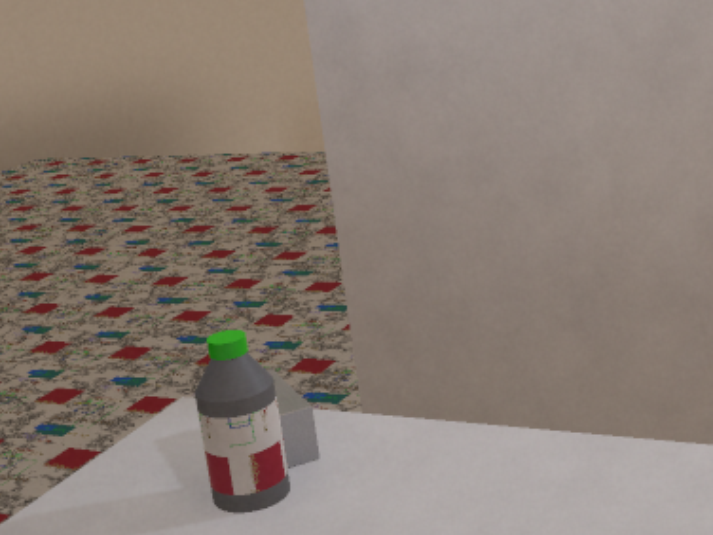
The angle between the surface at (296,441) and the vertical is 0°.
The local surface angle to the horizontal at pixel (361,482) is 0°.
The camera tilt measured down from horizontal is 17°.
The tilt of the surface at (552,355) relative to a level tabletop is 90°.
